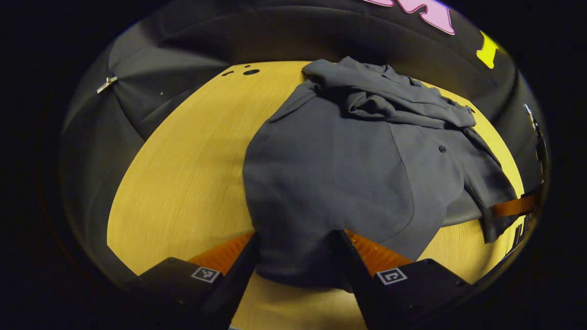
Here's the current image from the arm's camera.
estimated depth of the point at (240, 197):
166 mm
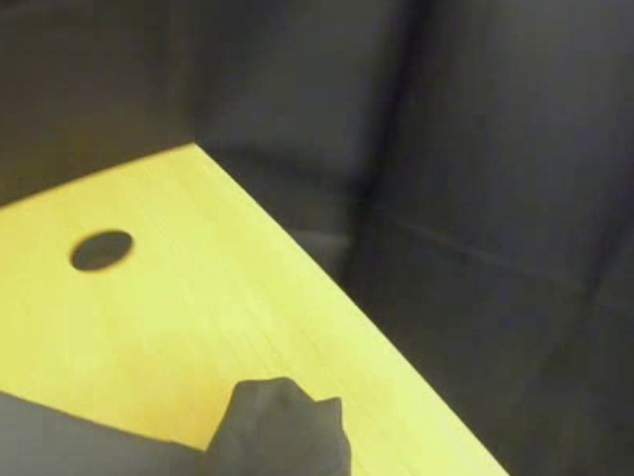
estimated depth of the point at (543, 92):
434 mm
